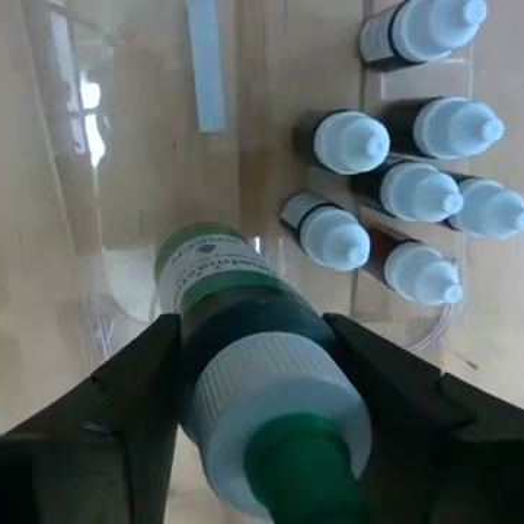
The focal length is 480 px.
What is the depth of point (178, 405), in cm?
8.5
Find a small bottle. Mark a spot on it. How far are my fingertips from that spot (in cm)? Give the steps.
Where the fingertips would meet: pixel (262, 343), depth ≈ 10.9 cm
Small bottle: pixel (443, 128), depth ≈ 13.5 cm
Ahead = object depth − fingertip depth = 13.5 − 10.9 = 2.6 cm
Right of the fingertips ≈ 5.4 cm
Down from the fingertips ≈ -5.7 cm
Distance = √(ahead² + right² + down²) = √(2.6² + 5.4² + (-5.7)²) = 8.3 cm
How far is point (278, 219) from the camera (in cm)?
17.6
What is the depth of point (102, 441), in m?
0.05
